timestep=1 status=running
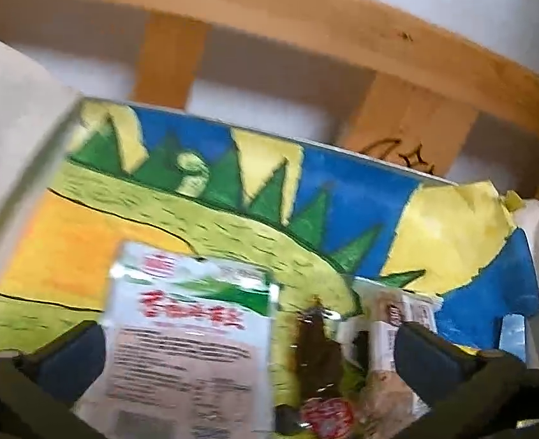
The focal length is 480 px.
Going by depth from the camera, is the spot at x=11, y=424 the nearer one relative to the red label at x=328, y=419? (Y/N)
Y
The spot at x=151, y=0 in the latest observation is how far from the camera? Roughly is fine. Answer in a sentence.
The depth of the spot at x=151, y=0 in the latest observation is 0.32 m.
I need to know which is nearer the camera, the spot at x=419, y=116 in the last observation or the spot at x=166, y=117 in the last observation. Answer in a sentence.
Looking at the spot at x=419, y=116 in the last observation and the spot at x=166, y=117 in the last observation, what sits nearer the lens is the spot at x=166, y=117 in the last observation.
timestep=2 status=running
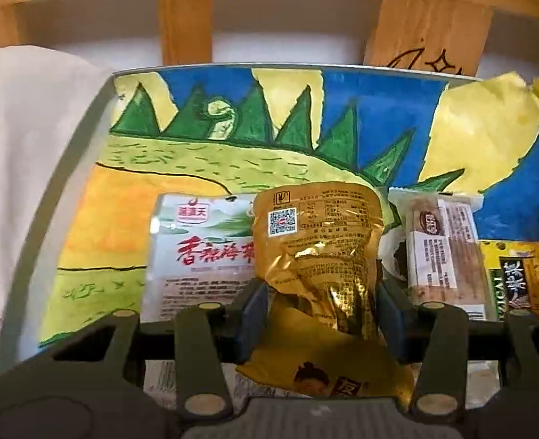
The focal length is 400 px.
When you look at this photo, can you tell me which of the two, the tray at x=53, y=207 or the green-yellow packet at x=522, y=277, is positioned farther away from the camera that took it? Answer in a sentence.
Between the tray at x=53, y=207 and the green-yellow packet at x=522, y=277, the more distant from the lens is the tray.
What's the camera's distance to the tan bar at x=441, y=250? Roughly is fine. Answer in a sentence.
Seen from the camera, the tan bar at x=441, y=250 lies at a depth of 0.18 m.
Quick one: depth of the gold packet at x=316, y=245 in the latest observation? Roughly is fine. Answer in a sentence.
The distance from the camera to the gold packet at x=316, y=245 in the latest observation is 0.16 m.
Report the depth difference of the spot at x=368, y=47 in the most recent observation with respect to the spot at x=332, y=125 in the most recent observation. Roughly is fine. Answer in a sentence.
Compared with the spot at x=332, y=125 in the most recent observation, the spot at x=368, y=47 in the most recent observation is farther from the lens by 0.05 m.
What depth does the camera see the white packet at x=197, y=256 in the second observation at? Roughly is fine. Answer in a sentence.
The camera is separated from the white packet at x=197, y=256 in the second observation by 0.23 m.
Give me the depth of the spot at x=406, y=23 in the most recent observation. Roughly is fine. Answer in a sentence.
The camera is separated from the spot at x=406, y=23 in the most recent observation by 0.30 m.
